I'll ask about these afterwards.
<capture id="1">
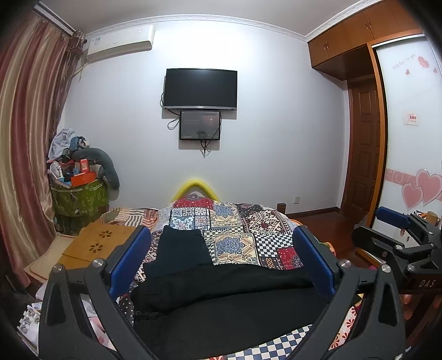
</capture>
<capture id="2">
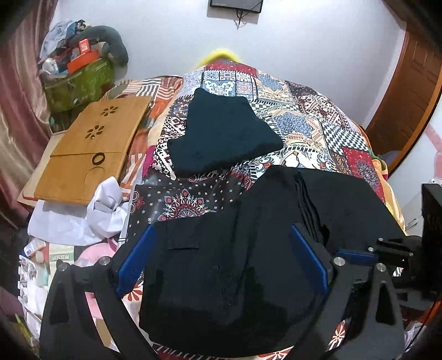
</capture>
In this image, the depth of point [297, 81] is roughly 138.0 centimeters.
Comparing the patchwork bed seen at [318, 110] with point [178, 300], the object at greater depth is the patchwork bed seen at [318, 110].
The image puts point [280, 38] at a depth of 103.8 centimeters.
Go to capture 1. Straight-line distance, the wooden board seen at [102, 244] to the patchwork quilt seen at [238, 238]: 66.1 centimeters.
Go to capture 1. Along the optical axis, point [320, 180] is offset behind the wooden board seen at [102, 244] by 141.5 centimeters.
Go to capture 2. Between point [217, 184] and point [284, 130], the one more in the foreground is point [217, 184].
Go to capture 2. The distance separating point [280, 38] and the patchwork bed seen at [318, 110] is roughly 106.2 centimeters.
